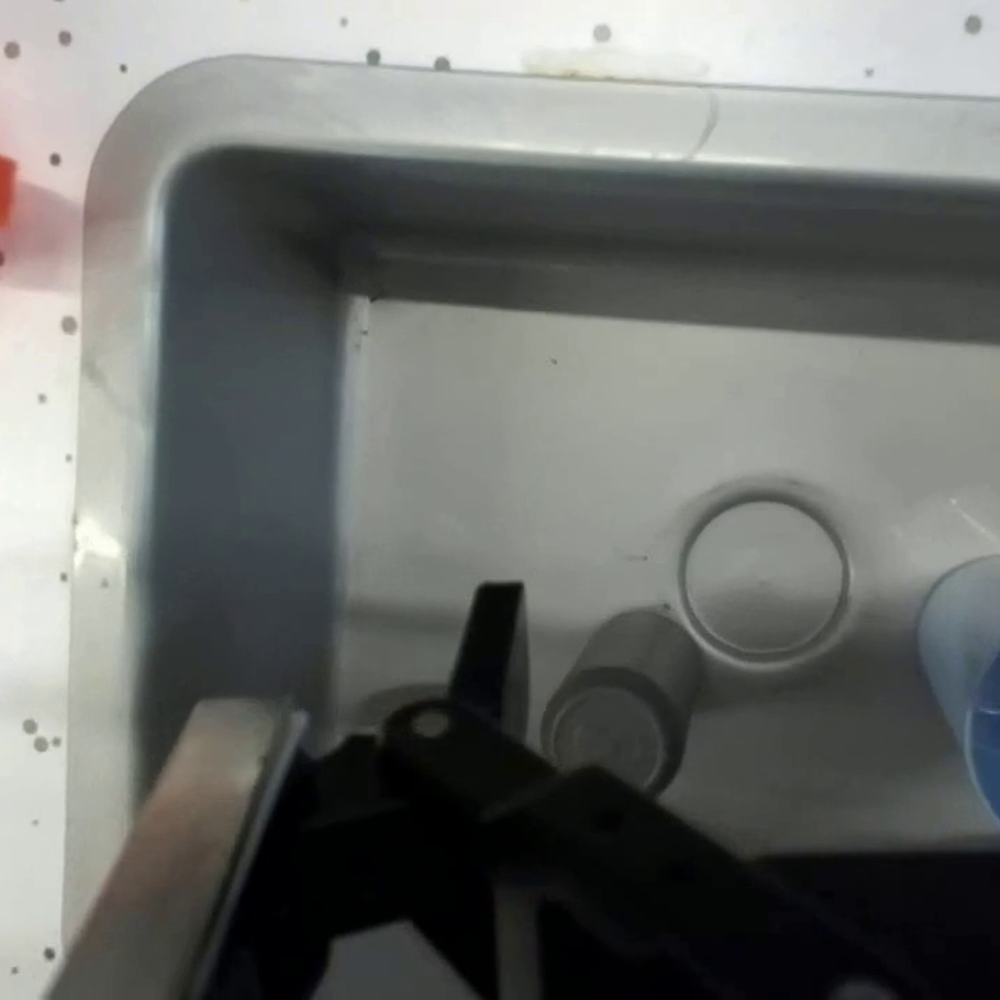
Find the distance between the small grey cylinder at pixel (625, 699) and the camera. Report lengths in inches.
7.5 in
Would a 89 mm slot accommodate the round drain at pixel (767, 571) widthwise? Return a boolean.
True
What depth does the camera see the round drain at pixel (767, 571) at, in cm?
24.4 cm
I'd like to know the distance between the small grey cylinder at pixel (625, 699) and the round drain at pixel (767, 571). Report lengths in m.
0.066 m
